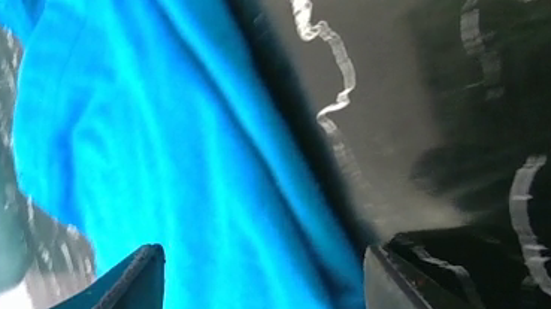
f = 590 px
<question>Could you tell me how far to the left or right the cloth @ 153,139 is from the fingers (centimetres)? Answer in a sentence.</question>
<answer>With respect to the gripper tips, the lateral displacement of the cloth @ 153,139 is 3.9 centimetres left.</answer>
